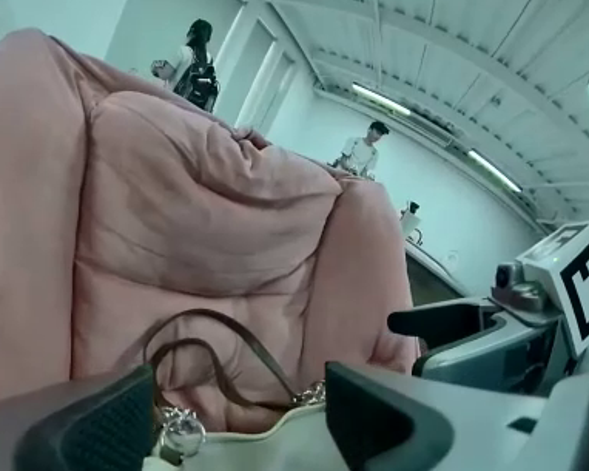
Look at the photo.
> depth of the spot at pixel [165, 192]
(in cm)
20.9 cm.
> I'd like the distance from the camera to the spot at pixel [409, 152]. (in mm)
4753 mm.
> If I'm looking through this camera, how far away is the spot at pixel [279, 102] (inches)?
163.5 in.
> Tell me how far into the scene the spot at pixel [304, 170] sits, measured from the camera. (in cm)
33.9 cm.
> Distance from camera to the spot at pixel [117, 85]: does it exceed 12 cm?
Yes.
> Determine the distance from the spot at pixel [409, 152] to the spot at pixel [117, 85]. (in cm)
549.3 cm.
